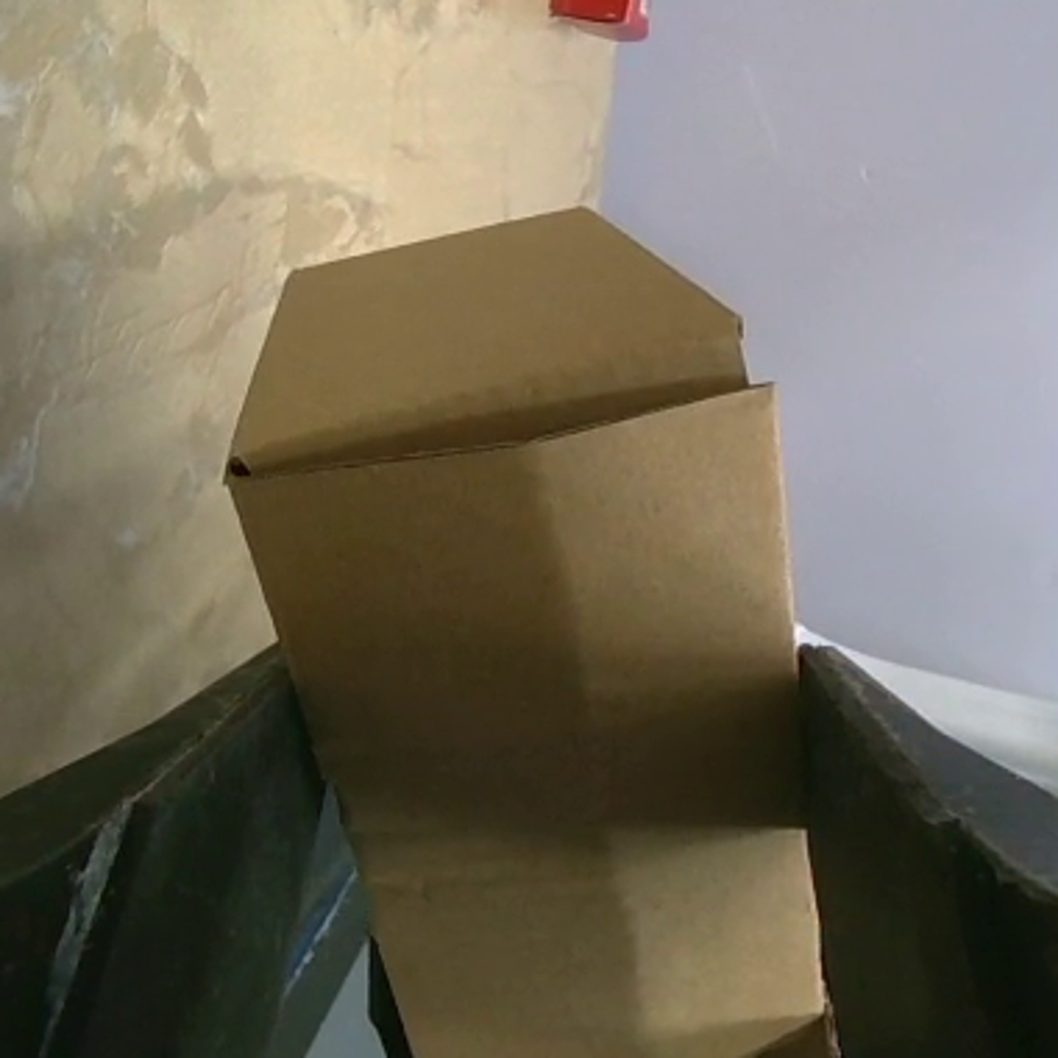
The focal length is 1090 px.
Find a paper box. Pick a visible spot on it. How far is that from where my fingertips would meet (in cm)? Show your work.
Where the fingertips would meet: at (562, 656), depth ≈ 14.8 cm
Paper box: at (508, 488), depth ≈ 11.5 cm
Forward = object depth - fingertip depth = 11.5 - 14.8 = -3.3 cm
Right of the fingertips ≈ -0.4 cm
Down from the fingertips ≈ -2.3 cm
Distance = √(forward² + right² + down²) = √((-3.3)² + (-0.4)² + (-2.3)²) = 4.0 cm
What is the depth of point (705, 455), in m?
0.119
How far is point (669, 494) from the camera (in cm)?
12.0
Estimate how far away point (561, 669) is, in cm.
12.4
